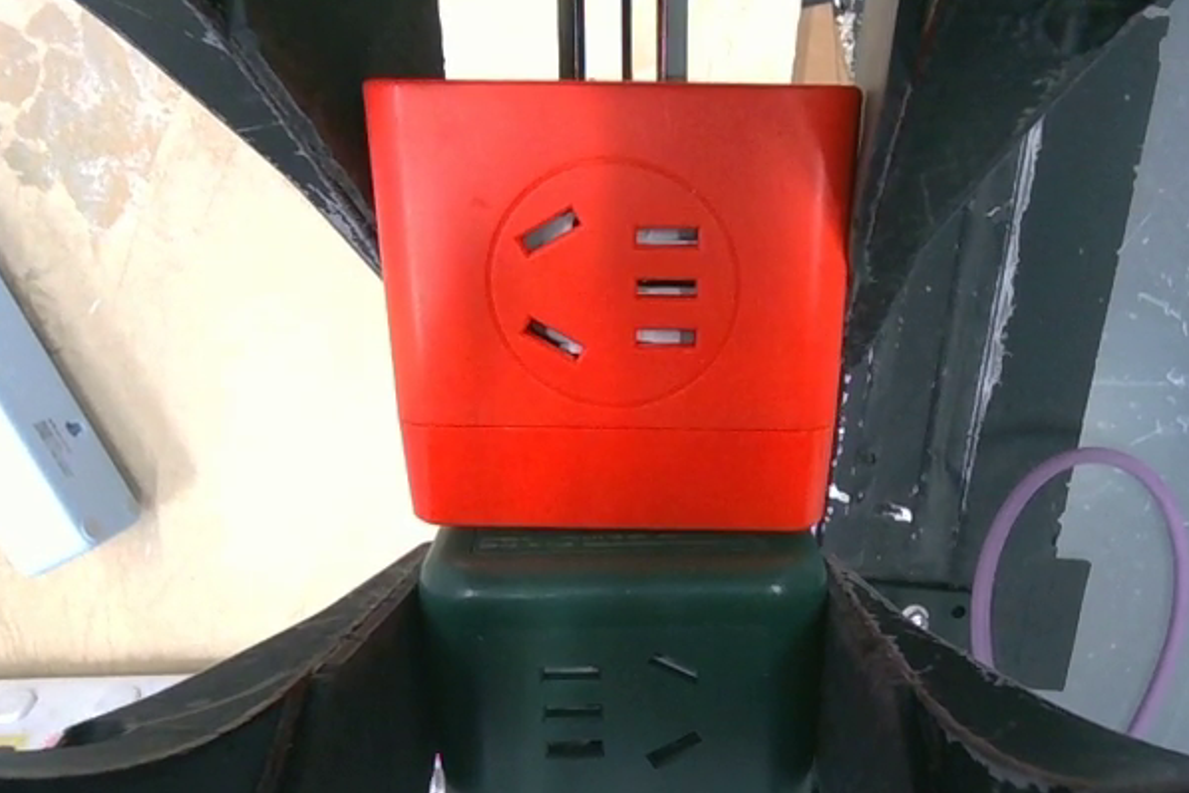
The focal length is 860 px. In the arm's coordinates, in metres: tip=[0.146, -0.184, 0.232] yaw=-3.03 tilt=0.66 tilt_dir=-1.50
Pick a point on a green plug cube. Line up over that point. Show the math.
Green plug cube: at (619, 740)
Going straight down, the gripper lands at: (633, 566)
Gap right in the image ≈ -0.003 m
Gap up in the image ≈ -0.015 m
Image right, in the arm's axes = (cos(yaw), sin(yaw)) = (cos(-3.03), sin(-3.03)) = (-0.994, -0.111)
Image up, in the arm's axes = (-sin(yaw), cos(yaw)) = (0.111, -0.994)
Move = gap right × image right + gap up × image up = -0.003 × (-0.994, -0.111) + (-0.015) × (0.111, -0.994) = (0.001, 0.015) m
Goal = tip + move = (0.146, -0.184) + (0.001, 0.015) = (0.147, -0.169) m
Length of the move = √(0.001² + 0.015²) = 0.015 m
Lined up before the move (within 0.02 m)? 0.015 < 0.02, so yes
